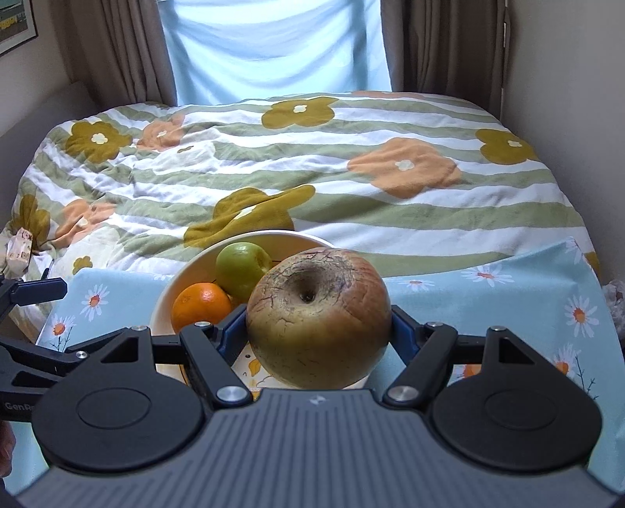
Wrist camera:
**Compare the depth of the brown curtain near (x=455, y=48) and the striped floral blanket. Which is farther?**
the brown curtain

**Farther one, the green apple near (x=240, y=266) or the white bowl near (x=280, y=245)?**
the white bowl

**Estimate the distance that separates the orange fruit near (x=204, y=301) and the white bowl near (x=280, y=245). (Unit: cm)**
~9.8 cm

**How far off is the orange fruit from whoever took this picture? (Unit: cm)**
~22.3 cm

